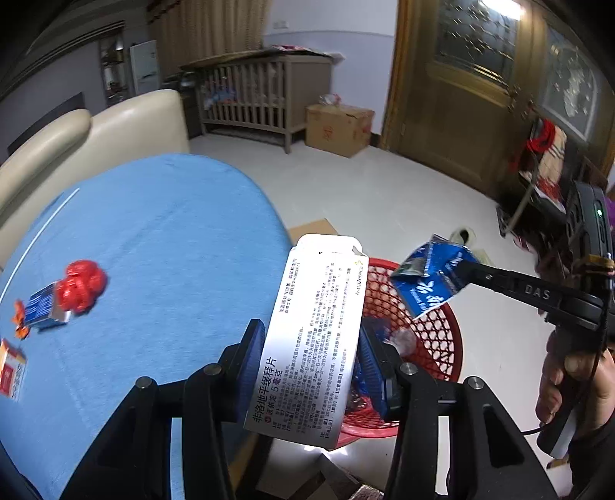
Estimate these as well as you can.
**Give me the range from the camera to the spot at <341, 162>. Give it in metres. A rough figure will do. Reply in plain English.**
The spot at <341, 162> appears at a camera distance of 1.7 m.

**Report the depth value at the spot at <200, 173>. Give it in metres. A rough figure will do. Reply in plain English.**
Looking through the camera, the spot at <200, 173> is about 0.4 m away.

**distance camera the spot at <405, 227>
Give it in metres. A rough figure will do. Reply in plain English.**
In camera coordinates, the spot at <405, 227> has a depth of 1.2 m.

**Relative to the camera, is the spot at <253, 250> nearer than the spot at <496, 225>? Return a boolean.**
true

**How far into the scene is the spot at <348, 78>, counting from the camera, in metres? A rough figure will do. Reply in plain English.**
From the viewpoint of this photo, the spot at <348, 78> is 1.6 m away.

**What distance is the spot at <341, 135> from the camera at, in metres? A rough figure will do. Reply in plain English.**
The spot at <341, 135> lies at roughly 1.7 m from the camera.

